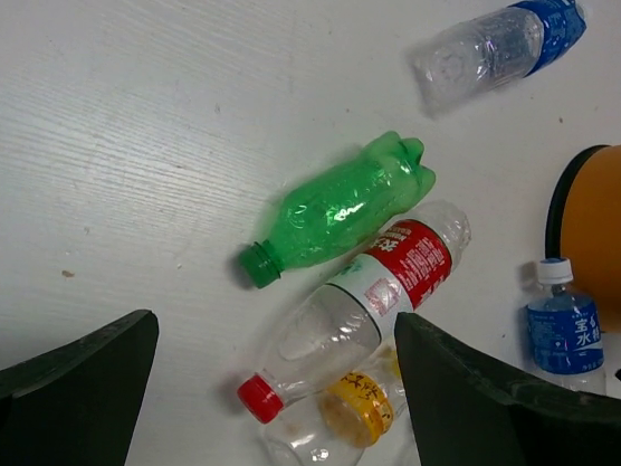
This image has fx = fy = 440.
How wide is the green bottle at [332, 212] where the fingers would close on it?
(A) 31 mm
(B) 104 mm
(C) 57 mm
-> (C) 57 mm
how long the green bottle at [332, 212] is?
(A) 153 mm
(B) 815 mm
(C) 467 mm
(D) 267 mm
-> (A) 153 mm
Quick one: depth of the yellow label at [354, 396]?
(A) 329 mm
(B) 178 mm
(C) 96 mm
(D) 52 mm
-> (A) 329 mm
The yellow label at [354, 396]: how wide?
(A) 49 mm
(B) 27 mm
-> (A) 49 mm
How far does the camera sit from the green bottle at [332, 212]?
(A) 310 mm
(B) 741 mm
(C) 479 mm
(D) 200 mm
-> (A) 310 mm
Please determine how far apart the yellow label at [354, 396] and the blue-labelled bottle at [562, 319] are.
(A) 259 mm
(B) 55 mm
(C) 119 mm
(D) 563 mm
-> (A) 259 mm
